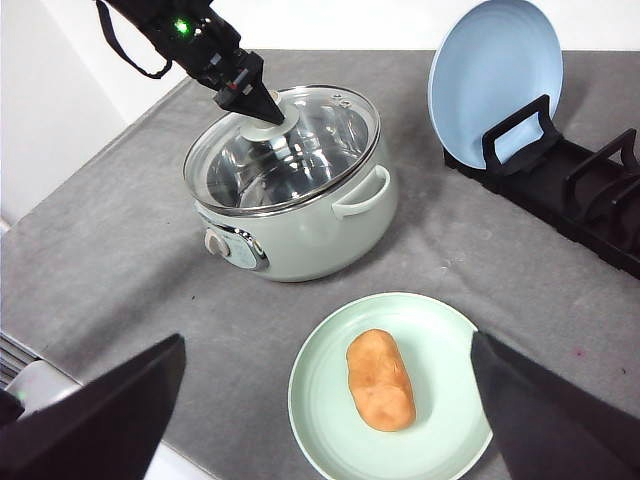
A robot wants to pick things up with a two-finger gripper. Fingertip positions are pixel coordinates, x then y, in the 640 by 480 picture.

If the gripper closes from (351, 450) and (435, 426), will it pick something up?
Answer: No

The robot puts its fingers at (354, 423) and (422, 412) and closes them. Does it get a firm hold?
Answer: Yes

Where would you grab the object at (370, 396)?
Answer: [[341, 393], [419, 373]]

